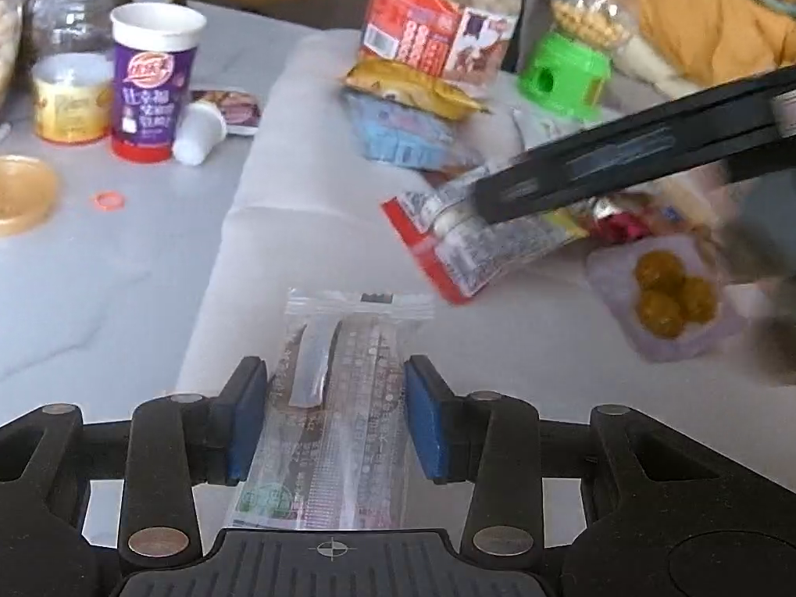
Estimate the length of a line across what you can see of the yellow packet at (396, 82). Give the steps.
Actual span: about 8.5 cm
Edge pixels: (352, 67), (478, 110)
Span in the image = sqrt((478 - 352)^2 + (110 - 67)^2) = 133 px
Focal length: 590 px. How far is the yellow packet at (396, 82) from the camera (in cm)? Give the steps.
Depth = focal length * actual span / span in the image = 590 * 8.5 / 133 = 37.7 cm
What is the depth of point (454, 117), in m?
0.373
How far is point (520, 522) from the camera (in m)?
0.064
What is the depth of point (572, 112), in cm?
48.9
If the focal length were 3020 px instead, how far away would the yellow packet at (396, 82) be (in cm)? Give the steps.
Depth = focal length * actual span / span in the image = 3020 * 8.5 / 133 = 193.0 cm
